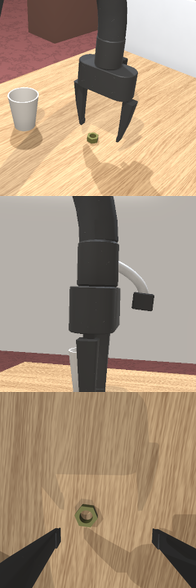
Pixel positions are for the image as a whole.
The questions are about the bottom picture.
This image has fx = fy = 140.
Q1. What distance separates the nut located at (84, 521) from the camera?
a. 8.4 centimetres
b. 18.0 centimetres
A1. b. 18.0 centimetres

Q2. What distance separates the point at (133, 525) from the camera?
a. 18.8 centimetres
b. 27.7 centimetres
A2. a. 18.8 centimetres

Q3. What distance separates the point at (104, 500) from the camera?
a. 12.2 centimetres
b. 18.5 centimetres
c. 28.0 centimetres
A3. b. 18.5 centimetres

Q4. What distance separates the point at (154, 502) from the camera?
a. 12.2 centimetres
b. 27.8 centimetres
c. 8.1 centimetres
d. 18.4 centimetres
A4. d. 18.4 centimetres

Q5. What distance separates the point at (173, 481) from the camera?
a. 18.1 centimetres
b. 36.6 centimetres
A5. a. 18.1 centimetres

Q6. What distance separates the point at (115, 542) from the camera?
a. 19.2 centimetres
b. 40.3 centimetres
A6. a. 19.2 centimetres

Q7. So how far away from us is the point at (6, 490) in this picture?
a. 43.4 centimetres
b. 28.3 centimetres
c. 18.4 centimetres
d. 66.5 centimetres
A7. c. 18.4 centimetres

